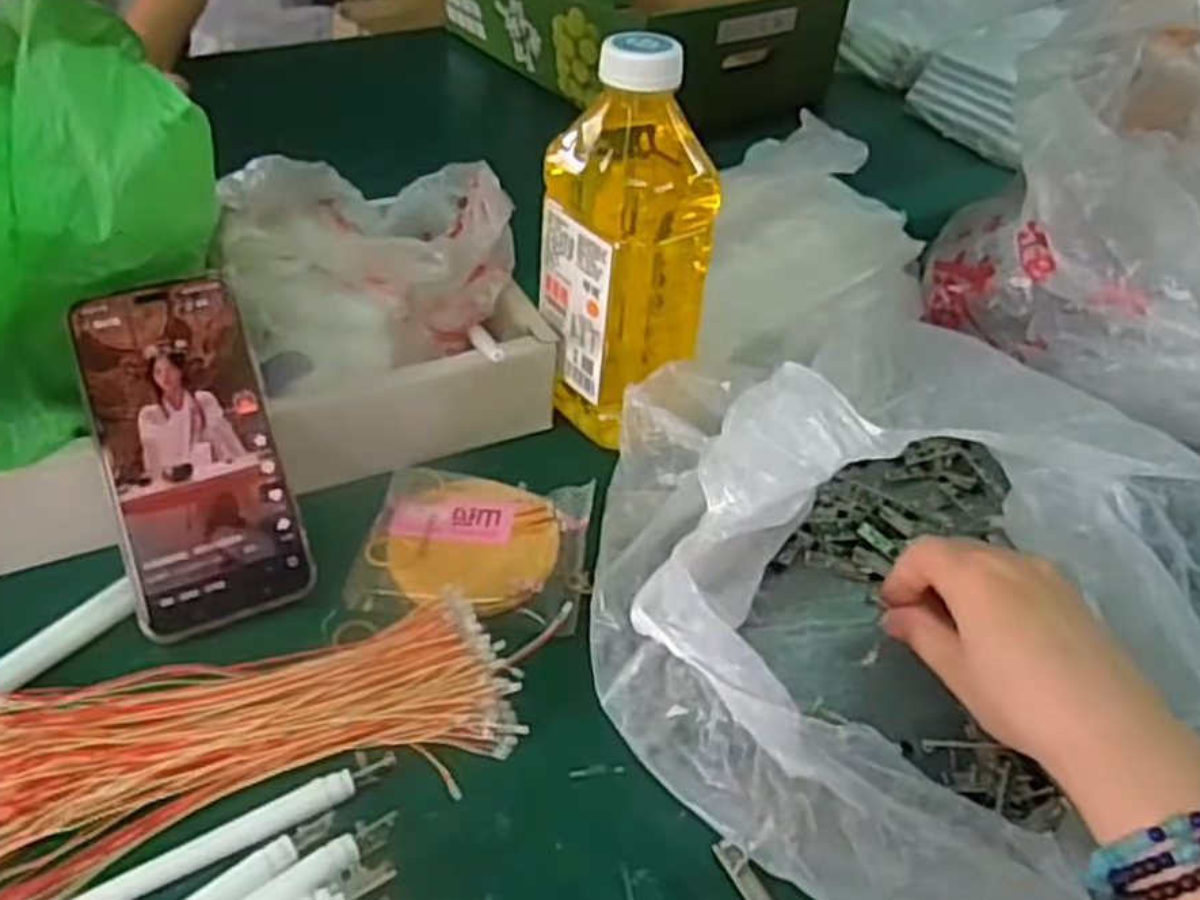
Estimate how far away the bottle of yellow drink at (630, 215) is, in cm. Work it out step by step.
Edges: (627, 30), (614, 450)
Actual span parallel to the image plane ~ 22.7 cm
Span in pixels = sqrt((627 - 614)**2 + (450 - 30)**2) = 420 px
Focal length ~ 950 px
Distance = focal length * actual span / span in pixels = 950 * 22.7 / 420 = 51.3 cm
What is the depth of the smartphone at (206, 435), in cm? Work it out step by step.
Edges: (150, 287), (233, 622)
Actual span parallel to the image plane ~ 16.1 cm
Span in pixels = sqrt((233 - 150)**2 + (622 - 287)**2) = 345 px
Distance = focal length * actual span / span in pixels = 950 * 16.1 / 345 = 44.3 cm
